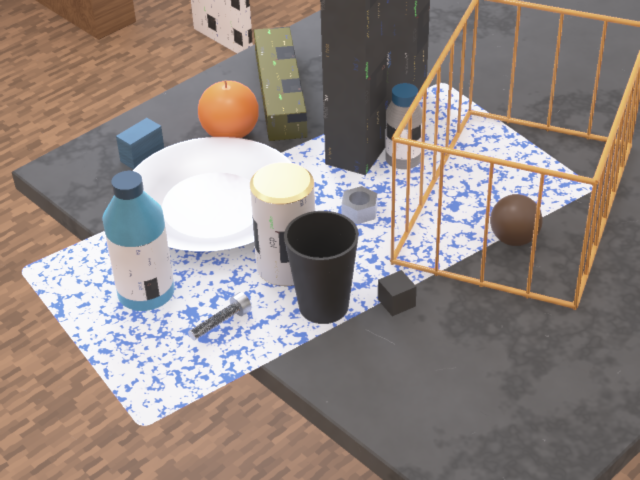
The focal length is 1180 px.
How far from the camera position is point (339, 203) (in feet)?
4.475

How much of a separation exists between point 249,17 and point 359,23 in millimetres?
1643

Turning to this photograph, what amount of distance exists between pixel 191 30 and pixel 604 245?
1.922 m

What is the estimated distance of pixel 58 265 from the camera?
129.7cm

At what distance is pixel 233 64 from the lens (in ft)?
5.212

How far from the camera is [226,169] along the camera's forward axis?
140.8cm

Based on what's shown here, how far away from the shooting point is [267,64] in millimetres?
1515

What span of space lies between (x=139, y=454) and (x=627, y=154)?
101.6 cm

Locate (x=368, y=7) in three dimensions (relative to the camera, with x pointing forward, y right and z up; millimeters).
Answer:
(1259, 52, 247)

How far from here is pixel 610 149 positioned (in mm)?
1202

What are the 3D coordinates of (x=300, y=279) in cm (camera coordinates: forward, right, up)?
(117.9, -1.9, -3.9)

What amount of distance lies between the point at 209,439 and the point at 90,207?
765 millimetres

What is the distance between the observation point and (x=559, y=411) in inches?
44.28

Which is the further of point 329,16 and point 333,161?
point 333,161

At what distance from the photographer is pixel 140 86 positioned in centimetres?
284.3

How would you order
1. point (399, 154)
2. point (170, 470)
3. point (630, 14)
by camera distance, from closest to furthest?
1. point (399, 154)
2. point (630, 14)
3. point (170, 470)

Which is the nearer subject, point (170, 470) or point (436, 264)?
point (436, 264)

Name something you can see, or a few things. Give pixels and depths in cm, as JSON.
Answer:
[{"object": "cube", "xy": [397, 293], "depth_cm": 120.9}, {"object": "bottle", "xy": [137, 245], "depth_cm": 118.0}]
